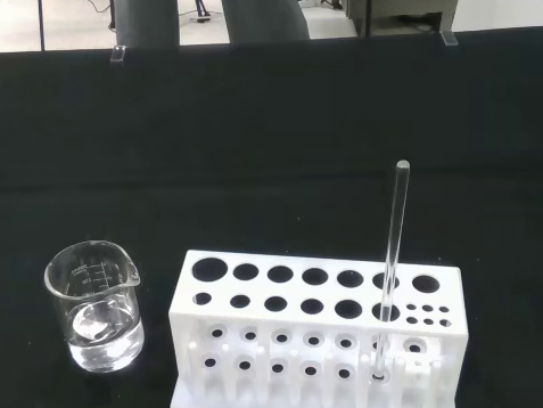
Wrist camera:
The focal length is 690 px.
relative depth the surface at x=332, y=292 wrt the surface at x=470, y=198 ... -8.6 in
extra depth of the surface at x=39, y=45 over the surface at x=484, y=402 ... 79.0 in
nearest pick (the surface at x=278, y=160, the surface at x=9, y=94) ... the surface at x=278, y=160
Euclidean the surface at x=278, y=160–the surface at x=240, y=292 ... 12.0 in
